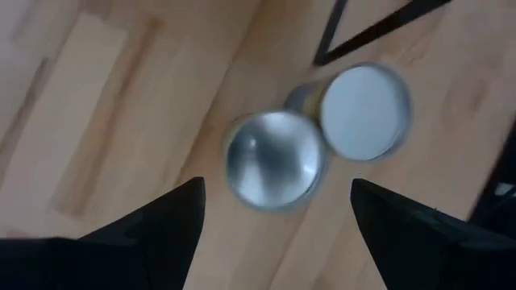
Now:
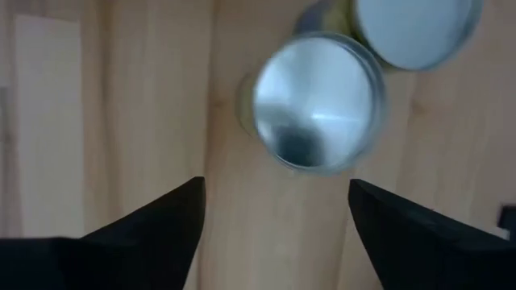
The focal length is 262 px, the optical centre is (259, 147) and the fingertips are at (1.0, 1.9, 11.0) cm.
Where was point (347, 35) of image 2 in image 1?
[312, 119]
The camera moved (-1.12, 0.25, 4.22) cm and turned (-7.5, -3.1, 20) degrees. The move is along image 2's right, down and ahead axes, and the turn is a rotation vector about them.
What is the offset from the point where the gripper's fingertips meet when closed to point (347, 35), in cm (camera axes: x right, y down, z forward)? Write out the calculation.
Match in image 1: (312, 119)
Lens distortion: small
Corrected for the turn = (312, 119) rotated by (7.5, 3.1, -20) degrees = (309, 64)
Disparity in x = 309 - 347 = -38 px
Pixels from centre = 309 - 259 = 50 px
Depth = (focal length × move right - pixels from centre × move ahead) / disparity = (262 × (-1.12) - 50 × 4.22) / (-38) = (-293.44 - 211) / (-38) = -504.44 / (-38) = 13.3 cm
Right of the camera = (x - centre x) × depth / focal length = (347 - 259) × 13.3 / 262 = 4.5 cm
Down from the camera = (y - centre y) × depth / focal length = (35 - 147) × 13.3 / 262 = -5.7 cm
Offset = (right, down, depth) - fingertips = (4.5, -5.7, 13.3) - (1.0, 1.9, 11.0) = (3.5, -7.6, 2.3) cm
Between the fingers? no
